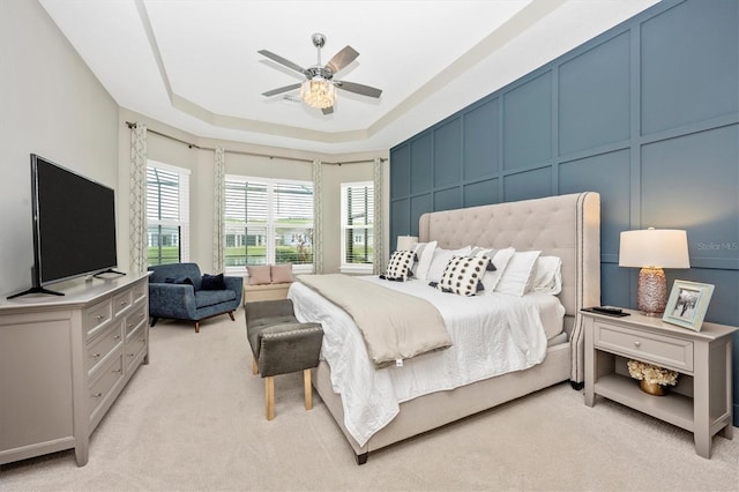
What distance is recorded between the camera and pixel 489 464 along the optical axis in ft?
5.89

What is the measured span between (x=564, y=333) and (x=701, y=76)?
2.17m

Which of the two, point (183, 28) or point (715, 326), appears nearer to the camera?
point (715, 326)

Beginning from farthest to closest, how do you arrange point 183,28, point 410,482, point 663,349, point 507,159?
1. point 507,159
2. point 183,28
3. point 663,349
4. point 410,482

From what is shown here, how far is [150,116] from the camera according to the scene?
4.72 meters

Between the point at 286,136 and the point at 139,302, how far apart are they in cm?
372

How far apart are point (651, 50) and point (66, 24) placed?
4827 millimetres

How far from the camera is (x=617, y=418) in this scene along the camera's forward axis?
7.41 feet

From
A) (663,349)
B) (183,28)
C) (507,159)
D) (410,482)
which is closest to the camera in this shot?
(410,482)

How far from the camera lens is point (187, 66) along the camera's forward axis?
12.3ft

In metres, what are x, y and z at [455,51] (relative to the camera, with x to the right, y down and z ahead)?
(0.93, -2.11, 3.45)

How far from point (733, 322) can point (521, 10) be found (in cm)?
290

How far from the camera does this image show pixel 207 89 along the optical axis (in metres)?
4.32

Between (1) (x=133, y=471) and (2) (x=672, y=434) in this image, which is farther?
(2) (x=672, y=434)

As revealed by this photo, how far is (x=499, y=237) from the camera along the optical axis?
11.7 feet

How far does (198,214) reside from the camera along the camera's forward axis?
5.67m

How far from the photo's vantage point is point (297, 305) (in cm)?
319

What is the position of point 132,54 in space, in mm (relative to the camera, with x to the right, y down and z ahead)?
(-2357, -1898, 3162)

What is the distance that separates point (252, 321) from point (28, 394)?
1.43 meters

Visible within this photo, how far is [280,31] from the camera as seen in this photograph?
3.13 meters

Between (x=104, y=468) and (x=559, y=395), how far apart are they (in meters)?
3.12

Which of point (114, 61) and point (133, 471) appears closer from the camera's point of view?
point (133, 471)

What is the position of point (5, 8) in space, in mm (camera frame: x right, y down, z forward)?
(-2409, -1569, 2105)
